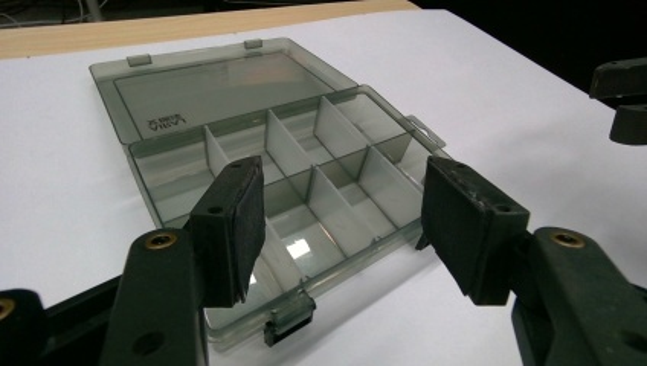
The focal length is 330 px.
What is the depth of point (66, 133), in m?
0.250
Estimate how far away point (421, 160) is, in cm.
26.7
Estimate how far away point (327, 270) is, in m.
0.172
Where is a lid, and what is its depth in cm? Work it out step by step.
Position in the image: (170, 92)
Opposite edges: (106, 105), (313, 56)
Span in pixels = √((313 − 106)² + (105 − 56)²) = 213 px
Physical span ≈ 20.8 cm
Distance = focal length × physical span ÷ span in pixels = 330 × 20.8 ÷ 213 = 32.2 cm
